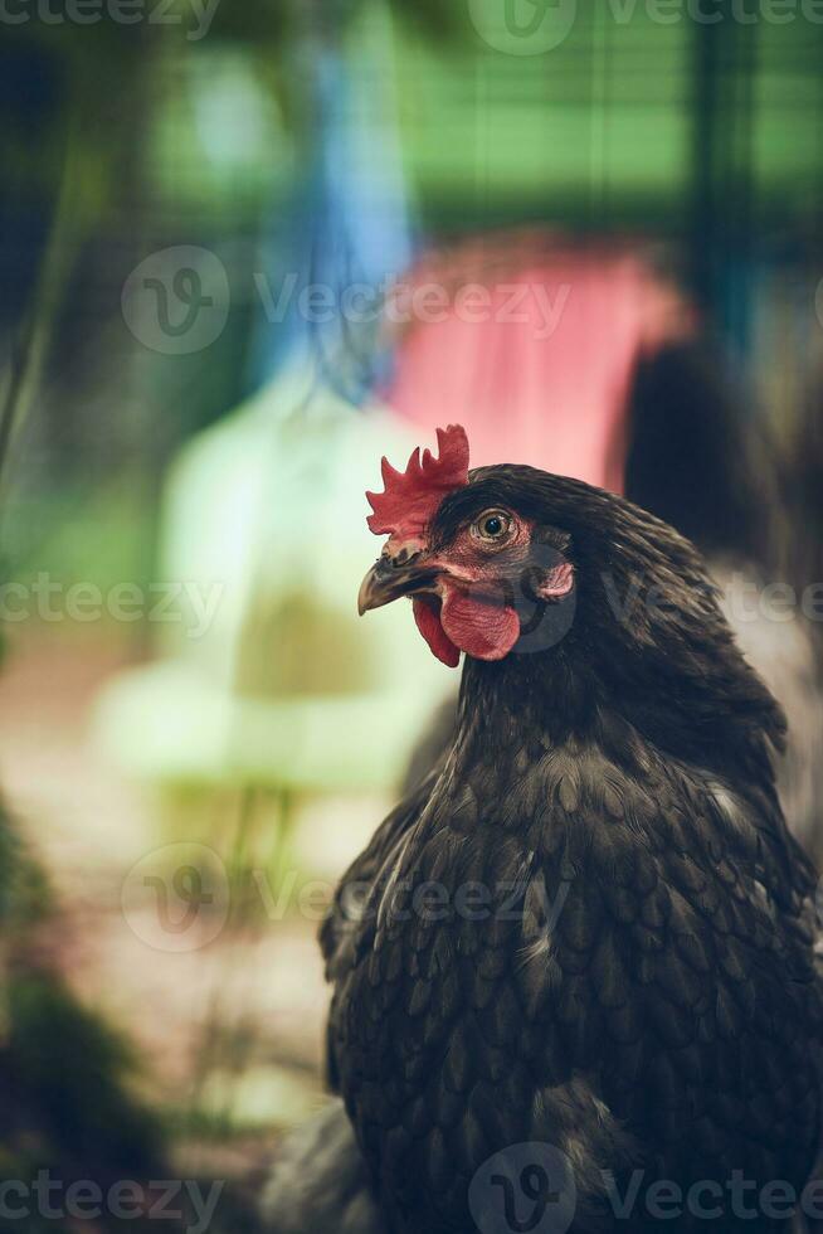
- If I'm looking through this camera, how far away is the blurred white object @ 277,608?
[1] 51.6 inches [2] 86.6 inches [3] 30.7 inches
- [1]
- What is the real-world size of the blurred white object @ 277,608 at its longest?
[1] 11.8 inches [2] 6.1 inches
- [1]
